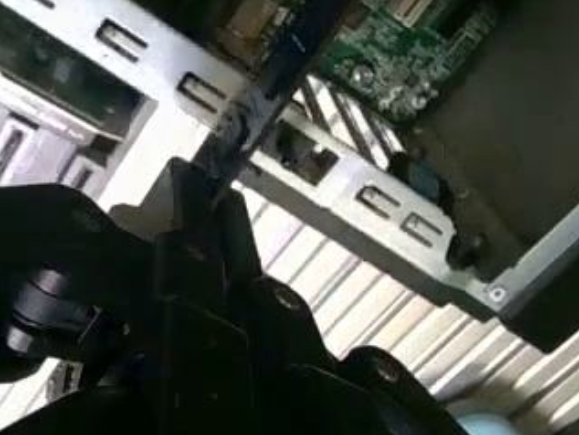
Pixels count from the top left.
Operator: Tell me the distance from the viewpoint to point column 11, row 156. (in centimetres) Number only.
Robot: 32
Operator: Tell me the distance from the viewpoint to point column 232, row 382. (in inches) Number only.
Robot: 3
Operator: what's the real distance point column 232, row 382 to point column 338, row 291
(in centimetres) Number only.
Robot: 33
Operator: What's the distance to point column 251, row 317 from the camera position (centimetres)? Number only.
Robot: 12
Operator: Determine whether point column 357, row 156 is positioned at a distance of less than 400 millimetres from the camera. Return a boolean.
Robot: True
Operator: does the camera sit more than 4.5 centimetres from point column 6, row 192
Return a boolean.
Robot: True
